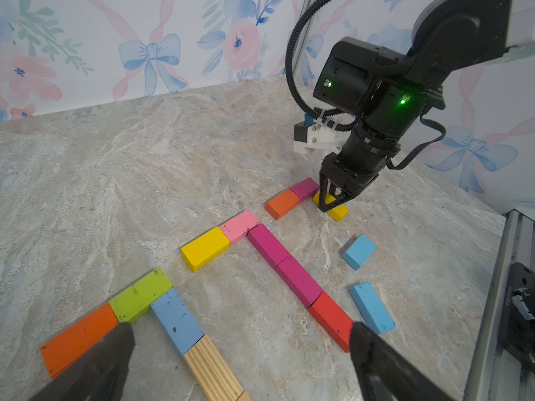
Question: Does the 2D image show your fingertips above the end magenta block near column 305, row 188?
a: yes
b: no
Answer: b

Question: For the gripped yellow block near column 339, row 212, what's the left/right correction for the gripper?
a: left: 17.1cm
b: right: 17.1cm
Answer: b

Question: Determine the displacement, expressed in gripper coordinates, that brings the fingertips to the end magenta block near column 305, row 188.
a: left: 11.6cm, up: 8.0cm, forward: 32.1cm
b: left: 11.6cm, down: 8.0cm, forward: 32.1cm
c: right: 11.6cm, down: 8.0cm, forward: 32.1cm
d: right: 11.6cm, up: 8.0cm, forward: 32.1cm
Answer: c

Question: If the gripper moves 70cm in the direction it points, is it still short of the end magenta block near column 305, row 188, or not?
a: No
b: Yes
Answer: a

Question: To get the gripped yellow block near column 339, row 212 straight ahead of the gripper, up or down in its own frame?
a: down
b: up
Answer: a

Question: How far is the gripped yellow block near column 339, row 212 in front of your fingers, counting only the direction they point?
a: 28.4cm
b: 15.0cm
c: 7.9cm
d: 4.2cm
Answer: a

